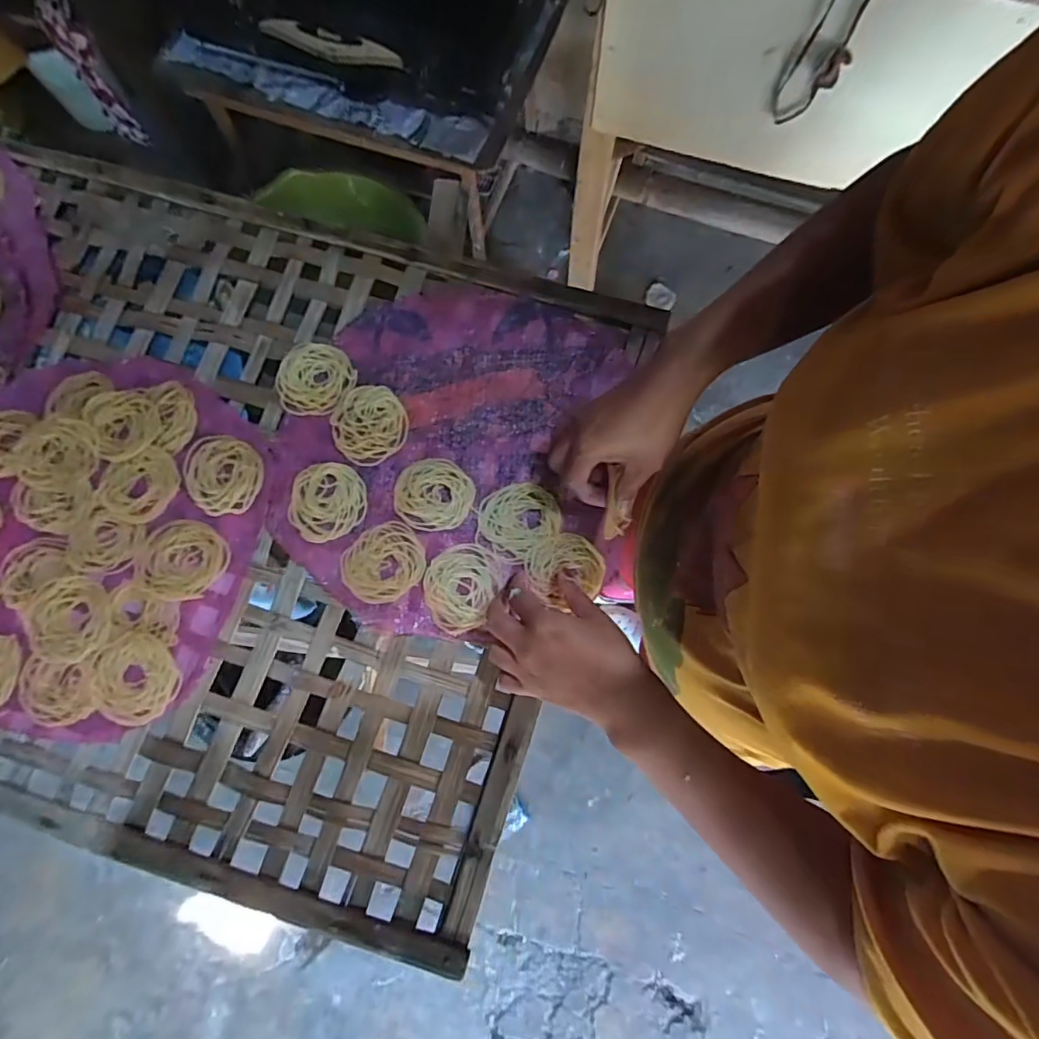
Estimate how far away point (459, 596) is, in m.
0.469
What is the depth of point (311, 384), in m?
0.515
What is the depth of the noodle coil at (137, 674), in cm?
46.1
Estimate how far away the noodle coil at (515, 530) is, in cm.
48.4
